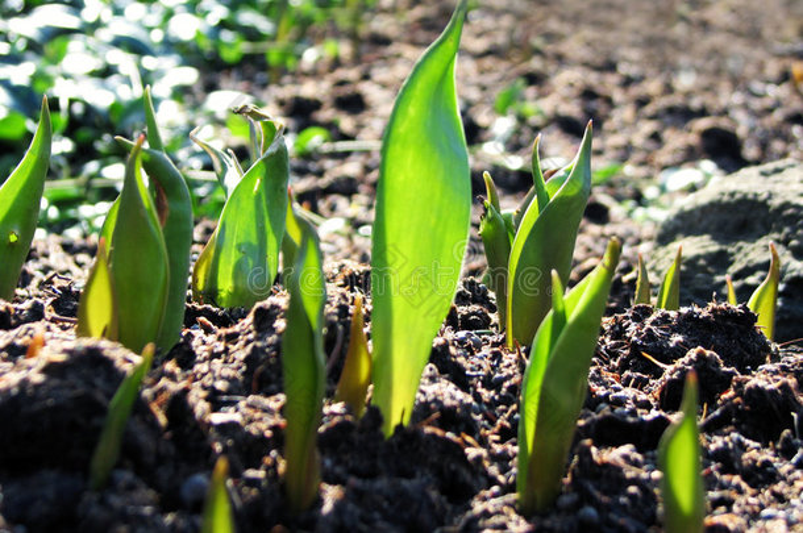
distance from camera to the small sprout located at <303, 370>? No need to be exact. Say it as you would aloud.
Three hundred ninety-four millimetres.
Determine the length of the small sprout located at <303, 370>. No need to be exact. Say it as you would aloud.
Eighty-five millimetres.
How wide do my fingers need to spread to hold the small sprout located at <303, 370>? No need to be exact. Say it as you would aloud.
Twelve millimetres.
